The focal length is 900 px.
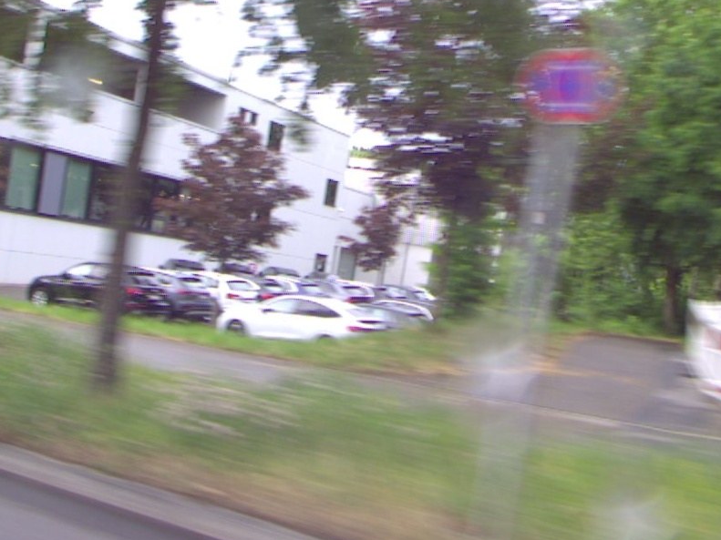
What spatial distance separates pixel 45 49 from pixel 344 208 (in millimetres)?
54579

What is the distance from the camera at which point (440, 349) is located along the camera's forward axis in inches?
575

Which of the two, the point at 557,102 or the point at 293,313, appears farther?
the point at 293,313

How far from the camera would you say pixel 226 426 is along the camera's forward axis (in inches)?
257

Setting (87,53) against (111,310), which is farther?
(87,53)

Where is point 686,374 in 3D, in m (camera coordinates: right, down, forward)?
(4.99, 1.56, 13.85)

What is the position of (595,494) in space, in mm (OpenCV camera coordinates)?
(1596, 1476, 6106)

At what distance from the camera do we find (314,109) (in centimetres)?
1106

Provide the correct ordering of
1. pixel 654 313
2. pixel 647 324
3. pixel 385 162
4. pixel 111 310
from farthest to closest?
pixel 654 313 > pixel 647 324 > pixel 385 162 > pixel 111 310

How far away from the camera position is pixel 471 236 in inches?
723

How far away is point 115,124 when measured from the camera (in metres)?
38.0

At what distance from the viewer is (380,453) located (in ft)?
20.8

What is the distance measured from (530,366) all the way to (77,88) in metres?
7.65

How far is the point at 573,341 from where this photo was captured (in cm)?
1751

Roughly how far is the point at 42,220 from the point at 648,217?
2306 centimetres

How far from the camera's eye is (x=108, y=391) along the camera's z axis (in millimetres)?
8134

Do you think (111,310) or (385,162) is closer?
(111,310)

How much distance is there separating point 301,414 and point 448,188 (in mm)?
9094

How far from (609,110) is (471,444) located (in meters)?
2.56

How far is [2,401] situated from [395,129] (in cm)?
854

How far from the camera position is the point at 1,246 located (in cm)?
3368

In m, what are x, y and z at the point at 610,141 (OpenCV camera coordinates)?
(5.99, -2.97, 21.92)

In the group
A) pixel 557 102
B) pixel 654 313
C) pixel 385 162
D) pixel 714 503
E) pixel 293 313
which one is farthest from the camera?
pixel 654 313
